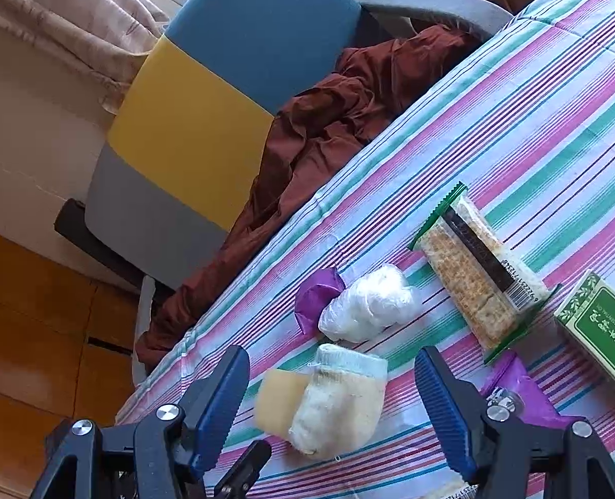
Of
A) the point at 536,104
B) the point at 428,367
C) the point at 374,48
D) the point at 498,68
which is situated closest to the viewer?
the point at 428,367

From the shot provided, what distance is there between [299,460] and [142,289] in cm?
106.0

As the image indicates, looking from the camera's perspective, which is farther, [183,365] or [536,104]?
[183,365]

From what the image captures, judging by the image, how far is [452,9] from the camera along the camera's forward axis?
326 millimetres

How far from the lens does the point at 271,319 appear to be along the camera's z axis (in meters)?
0.333

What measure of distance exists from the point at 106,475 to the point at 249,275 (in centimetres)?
35.2

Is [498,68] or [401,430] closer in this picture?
[401,430]

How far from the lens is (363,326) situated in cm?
20.6

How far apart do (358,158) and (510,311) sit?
0.240 metres

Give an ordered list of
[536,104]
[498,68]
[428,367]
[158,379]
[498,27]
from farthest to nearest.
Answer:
[158,379] > [498,27] > [498,68] > [536,104] > [428,367]

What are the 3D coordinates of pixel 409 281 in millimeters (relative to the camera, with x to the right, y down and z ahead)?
(75, 23, 222)

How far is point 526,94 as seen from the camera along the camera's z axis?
192 millimetres

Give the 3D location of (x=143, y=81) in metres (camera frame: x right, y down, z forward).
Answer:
(-0.467, -0.475, 0.699)

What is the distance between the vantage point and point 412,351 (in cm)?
19.7

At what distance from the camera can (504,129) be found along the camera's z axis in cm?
20.0

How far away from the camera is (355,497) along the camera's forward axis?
173 millimetres

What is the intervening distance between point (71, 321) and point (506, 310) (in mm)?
1632

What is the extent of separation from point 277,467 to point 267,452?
0.252 ft

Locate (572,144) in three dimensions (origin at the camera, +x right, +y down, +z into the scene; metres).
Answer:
(0.183, -0.078, 0.151)

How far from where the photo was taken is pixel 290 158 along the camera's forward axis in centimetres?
46.4

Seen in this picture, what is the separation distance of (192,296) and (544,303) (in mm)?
464

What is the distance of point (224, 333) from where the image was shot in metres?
0.396
